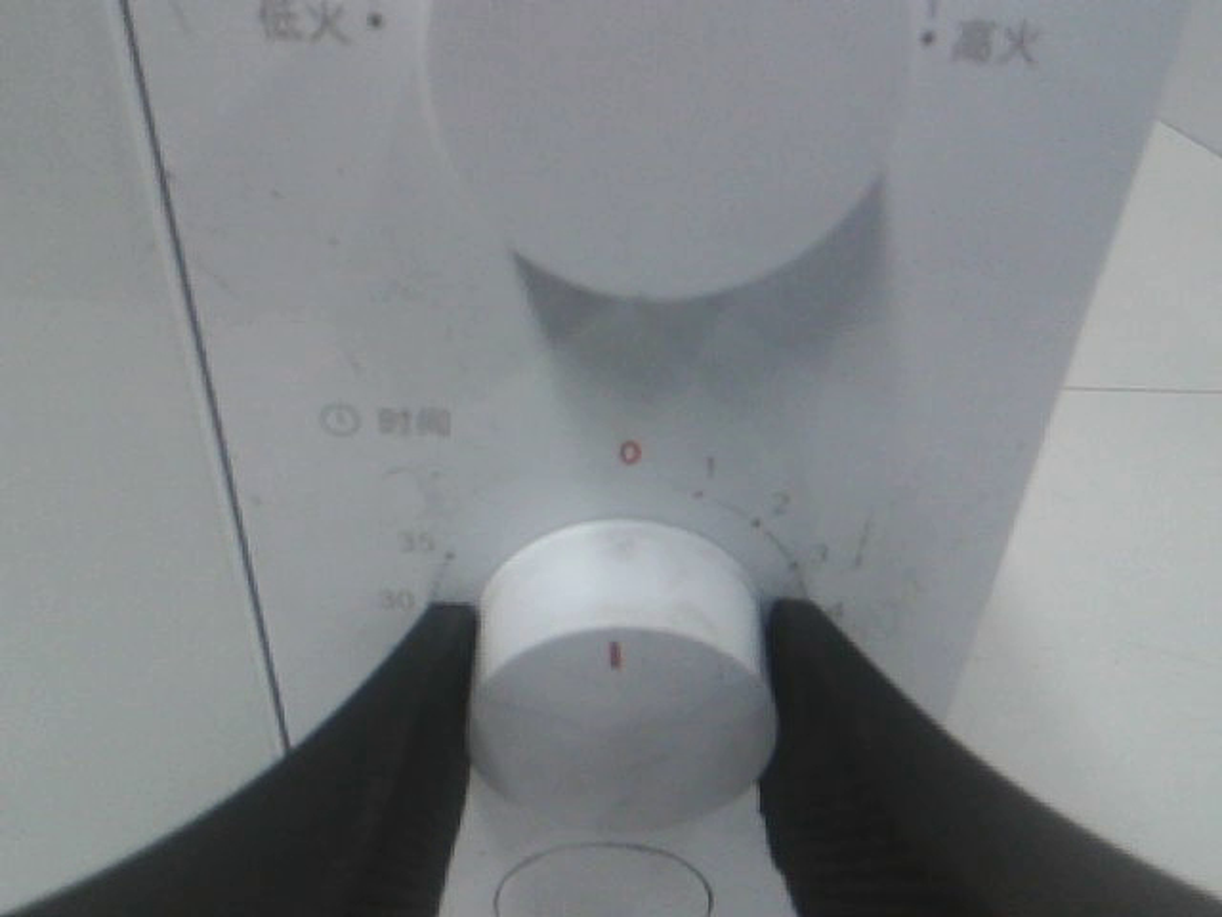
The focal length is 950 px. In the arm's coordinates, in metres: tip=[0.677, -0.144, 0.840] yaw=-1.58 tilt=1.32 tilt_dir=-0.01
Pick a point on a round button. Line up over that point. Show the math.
Round button: pixel (602, 889)
Spot straight below the gripper: (612, 668)
Gap right in the image ≈ 0.000 m
Gap up in the image ≈ 0.002 m
Image right, in the arm's axes = (cos(yaw), sin(yaw)) = (cos(-1.58), sin(-1.58)) = (-0.009, -1.000)
Image up, in the arm's axes = (-sin(yaw), cos(yaw)) = (1.000, -0.009)
Move = gap right * image right + gap up * image up = 0.000 * (-0.009, -1.000) + 0.002 * (1.000, -0.009) = (0.002, 0.000) m
Goal = tip + move = (0.677, -0.144) + (0.002, 0.000) = (0.679, -0.144) m
Length of the move = sqrt(0.002^2 + 0.000^2) = 0.002 m
Lined up to begin with (within 0.02 m)? 0.002 < 0.02, so yes
